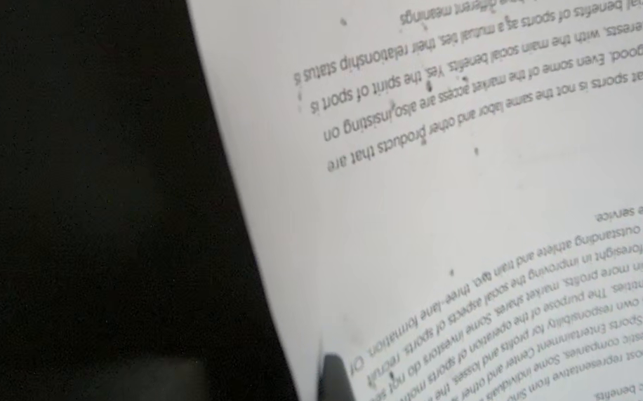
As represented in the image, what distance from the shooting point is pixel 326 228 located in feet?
0.32

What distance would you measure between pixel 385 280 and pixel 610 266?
0.07m

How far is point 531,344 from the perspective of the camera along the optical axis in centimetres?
14.0

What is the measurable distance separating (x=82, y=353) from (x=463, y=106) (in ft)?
0.29

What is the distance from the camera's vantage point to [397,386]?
0.391ft

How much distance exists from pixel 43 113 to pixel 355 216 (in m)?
0.06

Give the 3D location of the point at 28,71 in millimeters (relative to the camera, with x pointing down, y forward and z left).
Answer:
(-18, 69, 44)

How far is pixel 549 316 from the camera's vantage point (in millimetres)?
139

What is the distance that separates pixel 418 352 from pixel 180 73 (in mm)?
83

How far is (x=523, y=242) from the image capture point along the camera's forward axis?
0.13 metres

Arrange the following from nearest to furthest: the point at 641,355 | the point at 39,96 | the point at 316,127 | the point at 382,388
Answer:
the point at 39,96
the point at 316,127
the point at 382,388
the point at 641,355

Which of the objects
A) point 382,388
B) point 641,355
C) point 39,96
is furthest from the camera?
point 641,355

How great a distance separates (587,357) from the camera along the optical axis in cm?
14.6

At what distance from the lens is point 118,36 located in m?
0.07

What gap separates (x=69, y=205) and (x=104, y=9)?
0.098 ft

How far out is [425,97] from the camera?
4.13 inches

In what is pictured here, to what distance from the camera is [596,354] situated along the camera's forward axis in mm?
147

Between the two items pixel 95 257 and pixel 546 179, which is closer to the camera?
pixel 95 257

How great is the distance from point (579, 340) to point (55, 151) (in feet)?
0.47

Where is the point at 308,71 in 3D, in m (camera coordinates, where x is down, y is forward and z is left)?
(-0.023, 0.087, 0.002)

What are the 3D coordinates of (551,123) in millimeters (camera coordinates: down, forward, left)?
(-19, 121, -59)

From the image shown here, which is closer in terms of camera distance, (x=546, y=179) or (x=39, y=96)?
(x=39, y=96)
